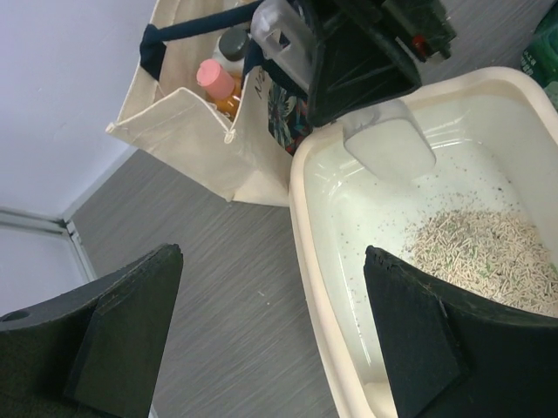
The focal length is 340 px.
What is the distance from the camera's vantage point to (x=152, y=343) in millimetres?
113

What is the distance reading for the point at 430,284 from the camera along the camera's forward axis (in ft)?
0.315

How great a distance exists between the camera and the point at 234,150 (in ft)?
0.921

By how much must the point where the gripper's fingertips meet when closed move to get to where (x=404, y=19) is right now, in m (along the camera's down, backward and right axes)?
(-0.110, -0.013, 0.063)

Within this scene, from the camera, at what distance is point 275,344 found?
46.8 cm

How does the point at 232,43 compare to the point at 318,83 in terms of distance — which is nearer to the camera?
the point at 318,83

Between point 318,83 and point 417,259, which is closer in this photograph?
point 318,83

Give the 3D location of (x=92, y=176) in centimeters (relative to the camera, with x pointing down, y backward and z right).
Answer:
(-6.8, -67.3, -37.0)

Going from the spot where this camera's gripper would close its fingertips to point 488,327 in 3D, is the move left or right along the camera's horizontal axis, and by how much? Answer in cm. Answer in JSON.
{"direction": "right", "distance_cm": 4.2}

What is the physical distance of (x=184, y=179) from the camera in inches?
23.24

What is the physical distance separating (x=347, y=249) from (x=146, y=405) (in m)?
0.372

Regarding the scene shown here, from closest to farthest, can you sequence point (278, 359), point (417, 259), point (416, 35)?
point (416, 35)
point (417, 259)
point (278, 359)

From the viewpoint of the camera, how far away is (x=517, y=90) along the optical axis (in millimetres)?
285

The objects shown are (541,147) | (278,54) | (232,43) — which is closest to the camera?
(278,54)

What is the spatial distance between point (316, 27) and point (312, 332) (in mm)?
381

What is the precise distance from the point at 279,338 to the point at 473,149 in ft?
1.143

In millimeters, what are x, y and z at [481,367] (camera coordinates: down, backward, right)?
(30, -65, 39)

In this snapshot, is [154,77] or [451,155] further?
[451,155]

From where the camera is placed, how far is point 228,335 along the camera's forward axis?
1.627 feet

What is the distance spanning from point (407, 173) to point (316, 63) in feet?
0.642

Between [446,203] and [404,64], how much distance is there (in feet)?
0.930

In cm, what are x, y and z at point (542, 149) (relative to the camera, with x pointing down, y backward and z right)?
(-5.7, -31.1, 24.2)

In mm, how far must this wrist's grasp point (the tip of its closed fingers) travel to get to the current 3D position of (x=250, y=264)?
366

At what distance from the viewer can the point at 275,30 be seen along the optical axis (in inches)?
7.81

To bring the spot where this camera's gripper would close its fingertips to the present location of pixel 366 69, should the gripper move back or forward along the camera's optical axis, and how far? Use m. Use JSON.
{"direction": "forward", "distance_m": 0.051}

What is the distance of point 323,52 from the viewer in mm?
187

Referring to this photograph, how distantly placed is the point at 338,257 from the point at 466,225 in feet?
0.525
